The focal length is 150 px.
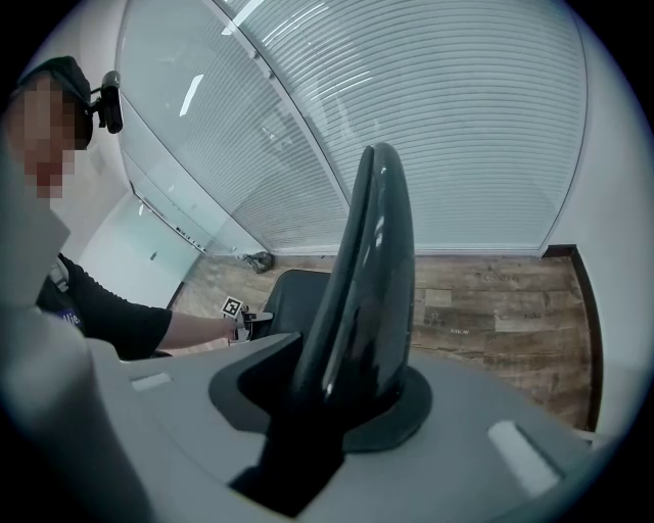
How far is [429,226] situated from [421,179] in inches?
10.72

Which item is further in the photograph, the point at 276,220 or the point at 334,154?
the point at 276,220

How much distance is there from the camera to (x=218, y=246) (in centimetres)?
223.4

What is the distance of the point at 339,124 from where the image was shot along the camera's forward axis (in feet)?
1.535

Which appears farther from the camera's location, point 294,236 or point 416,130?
point 294,236

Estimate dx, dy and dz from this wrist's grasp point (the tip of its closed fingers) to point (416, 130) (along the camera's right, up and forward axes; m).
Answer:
(0.317, 0.500, 0.283)

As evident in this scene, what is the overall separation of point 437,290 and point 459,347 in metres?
0.300

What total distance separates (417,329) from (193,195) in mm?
2079

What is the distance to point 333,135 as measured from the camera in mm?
512

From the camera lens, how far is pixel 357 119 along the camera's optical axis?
0.433 meters

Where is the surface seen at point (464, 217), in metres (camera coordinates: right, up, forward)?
(0.651, 0.205, 0.567)

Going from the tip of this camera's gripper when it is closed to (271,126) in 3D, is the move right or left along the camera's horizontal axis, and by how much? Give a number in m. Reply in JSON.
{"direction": "left", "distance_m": 0.236}

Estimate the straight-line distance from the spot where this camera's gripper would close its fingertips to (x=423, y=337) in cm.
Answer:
75.6

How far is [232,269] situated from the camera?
203.7cm

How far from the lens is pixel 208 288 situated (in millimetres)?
2143

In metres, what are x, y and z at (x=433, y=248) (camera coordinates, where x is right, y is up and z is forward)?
(0.631, 0.069, 0.795)

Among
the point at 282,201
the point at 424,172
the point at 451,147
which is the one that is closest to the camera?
the point at 451,147

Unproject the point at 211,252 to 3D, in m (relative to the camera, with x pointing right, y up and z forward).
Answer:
(-2.448, 0.165, 2.853)

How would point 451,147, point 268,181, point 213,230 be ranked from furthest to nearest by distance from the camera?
point 213,230 > point 268,181 > point 451,147

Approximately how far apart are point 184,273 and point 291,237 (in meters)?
3.819

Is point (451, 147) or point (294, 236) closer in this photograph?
point (451, 147)

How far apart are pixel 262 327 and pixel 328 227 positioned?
0.730m

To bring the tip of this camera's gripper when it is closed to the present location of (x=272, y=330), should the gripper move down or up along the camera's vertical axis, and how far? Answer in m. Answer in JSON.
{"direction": "down", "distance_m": 0.189}

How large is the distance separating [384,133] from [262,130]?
54.2 cm

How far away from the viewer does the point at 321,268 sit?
120.8 cm

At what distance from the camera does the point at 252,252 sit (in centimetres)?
184.0

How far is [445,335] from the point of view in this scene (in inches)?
22.32
